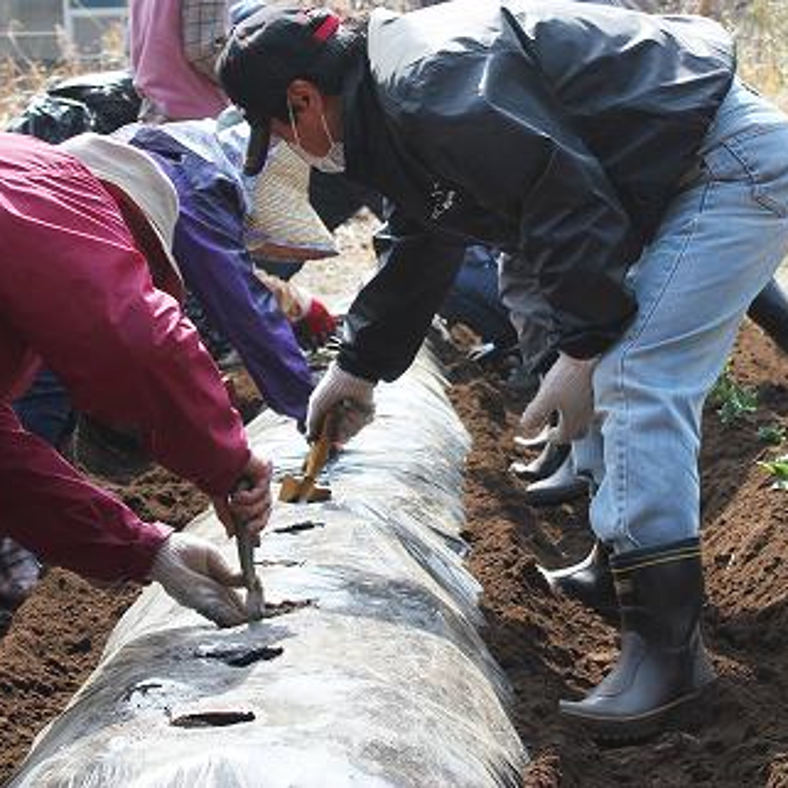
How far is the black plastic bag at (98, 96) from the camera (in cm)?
700.8
